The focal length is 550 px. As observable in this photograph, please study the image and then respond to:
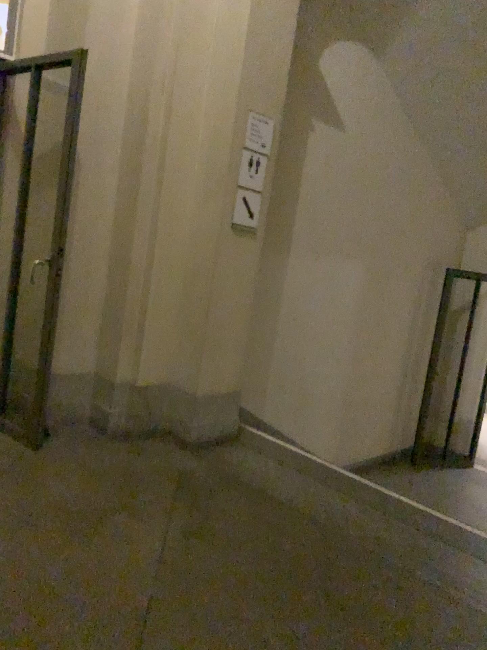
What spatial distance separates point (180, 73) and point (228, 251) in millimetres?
1061

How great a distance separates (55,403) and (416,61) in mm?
3890

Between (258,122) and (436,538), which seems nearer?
(436,538)

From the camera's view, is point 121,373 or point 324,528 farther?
point 121,373

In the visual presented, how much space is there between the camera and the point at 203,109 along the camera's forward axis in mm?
3219

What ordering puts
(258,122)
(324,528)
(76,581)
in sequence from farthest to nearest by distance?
(258,122) → (324,528) → (76,581)

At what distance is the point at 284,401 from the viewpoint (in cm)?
451

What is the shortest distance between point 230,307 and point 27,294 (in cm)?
120

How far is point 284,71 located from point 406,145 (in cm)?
204

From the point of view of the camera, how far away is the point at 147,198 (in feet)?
10.4

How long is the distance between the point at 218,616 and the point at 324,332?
3.14 m

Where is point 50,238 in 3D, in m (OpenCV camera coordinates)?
(-1.02, -0.42, 2.90)

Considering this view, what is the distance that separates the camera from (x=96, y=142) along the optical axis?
3229mm

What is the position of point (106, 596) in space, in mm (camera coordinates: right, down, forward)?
(-457, 935, 1830)

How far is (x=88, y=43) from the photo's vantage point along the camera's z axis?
10.3ft

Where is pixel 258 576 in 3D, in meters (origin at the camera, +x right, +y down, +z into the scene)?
(0.06, 0.99, 2.09)

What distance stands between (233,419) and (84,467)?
1.07 metres

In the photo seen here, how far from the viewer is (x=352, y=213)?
4.70m

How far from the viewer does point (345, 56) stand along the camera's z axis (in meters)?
4.25

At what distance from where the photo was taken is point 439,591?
2.18m

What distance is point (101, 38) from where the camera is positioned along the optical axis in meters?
3.17

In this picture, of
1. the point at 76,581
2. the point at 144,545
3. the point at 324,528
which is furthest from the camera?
the point at 324,528
